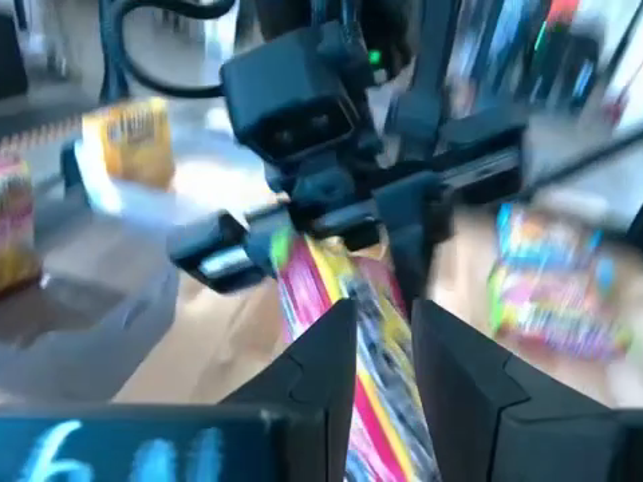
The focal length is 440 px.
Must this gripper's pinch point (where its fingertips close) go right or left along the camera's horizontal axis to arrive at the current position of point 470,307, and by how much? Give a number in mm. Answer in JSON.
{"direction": "right", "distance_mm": 147}

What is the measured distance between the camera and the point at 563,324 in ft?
1.369

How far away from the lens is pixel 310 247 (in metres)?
0.191

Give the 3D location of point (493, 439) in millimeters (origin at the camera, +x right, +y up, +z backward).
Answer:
(25, -28, -60)

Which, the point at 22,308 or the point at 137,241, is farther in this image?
the point at 137,241

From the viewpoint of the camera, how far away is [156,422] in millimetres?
35

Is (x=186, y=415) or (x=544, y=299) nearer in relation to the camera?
(x=186, y=415)

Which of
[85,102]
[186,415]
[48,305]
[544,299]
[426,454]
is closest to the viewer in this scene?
[186,415]

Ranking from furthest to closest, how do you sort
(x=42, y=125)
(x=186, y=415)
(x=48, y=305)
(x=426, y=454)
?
(x=42, y=125) → (x=48, y=305) → (x=426, y=454) → (x=186, y=415)

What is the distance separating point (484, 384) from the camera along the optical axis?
0.063m

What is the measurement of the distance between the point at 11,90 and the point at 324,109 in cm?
377.4

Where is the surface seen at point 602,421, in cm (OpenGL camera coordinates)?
(2.6, -1.7, -3.8)

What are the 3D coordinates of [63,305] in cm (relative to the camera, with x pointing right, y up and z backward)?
(-22.6, -5.7, -39.5)

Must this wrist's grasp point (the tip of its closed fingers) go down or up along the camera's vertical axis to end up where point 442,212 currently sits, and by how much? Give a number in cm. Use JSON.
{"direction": "up", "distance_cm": 3.4}

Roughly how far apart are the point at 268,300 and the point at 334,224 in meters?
0.244

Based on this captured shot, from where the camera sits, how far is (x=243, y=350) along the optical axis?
377mm

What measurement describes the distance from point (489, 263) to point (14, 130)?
3.117 m

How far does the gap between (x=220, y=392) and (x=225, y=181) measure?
367mm

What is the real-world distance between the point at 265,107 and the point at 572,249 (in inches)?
20.40

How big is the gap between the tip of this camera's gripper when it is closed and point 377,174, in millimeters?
108

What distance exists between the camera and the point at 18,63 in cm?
312.4

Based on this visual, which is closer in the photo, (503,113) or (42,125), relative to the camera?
(503,113)

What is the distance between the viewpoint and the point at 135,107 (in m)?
0.504

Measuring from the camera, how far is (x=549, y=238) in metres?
0.559

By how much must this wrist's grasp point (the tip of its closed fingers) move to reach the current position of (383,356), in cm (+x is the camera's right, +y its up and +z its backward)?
(0.5, -2.1, -4.3)

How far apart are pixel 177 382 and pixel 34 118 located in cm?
327.6

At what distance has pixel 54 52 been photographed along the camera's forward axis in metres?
3.843
